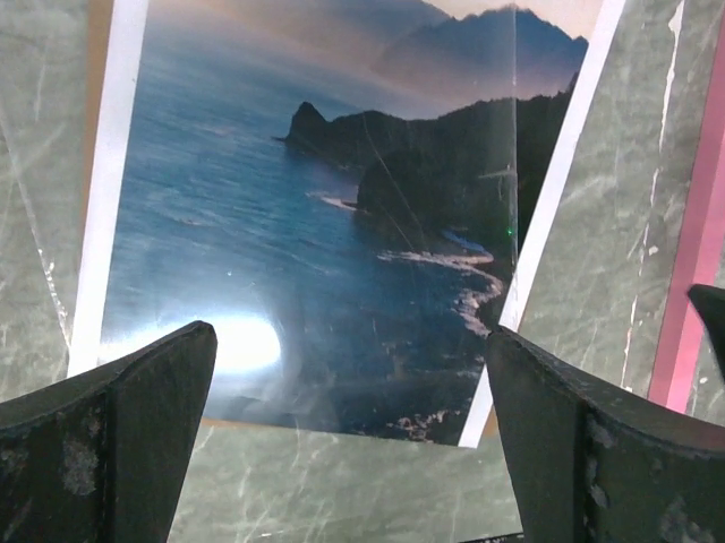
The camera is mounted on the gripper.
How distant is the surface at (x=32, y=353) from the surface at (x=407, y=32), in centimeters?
About 30.8 centimeters.
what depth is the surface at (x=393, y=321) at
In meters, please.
About 0.346 meters.
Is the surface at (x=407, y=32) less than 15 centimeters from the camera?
No.
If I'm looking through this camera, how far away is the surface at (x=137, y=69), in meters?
About 0.276 meters.
